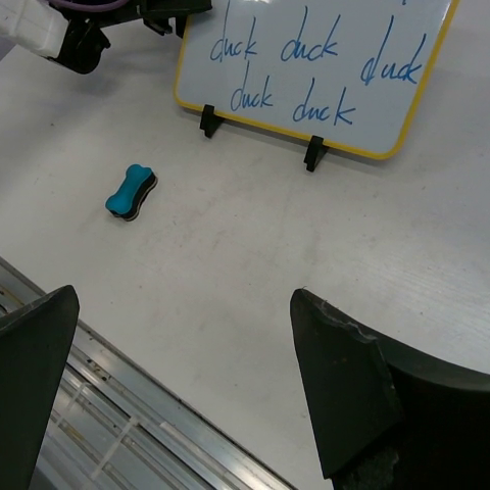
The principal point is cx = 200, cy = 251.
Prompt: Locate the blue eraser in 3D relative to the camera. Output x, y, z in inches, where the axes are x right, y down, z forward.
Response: (-3.7, -2.2, 19.4)

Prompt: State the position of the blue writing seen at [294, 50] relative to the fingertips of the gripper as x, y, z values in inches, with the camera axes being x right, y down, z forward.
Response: (4.4, -9.4, 11.5)

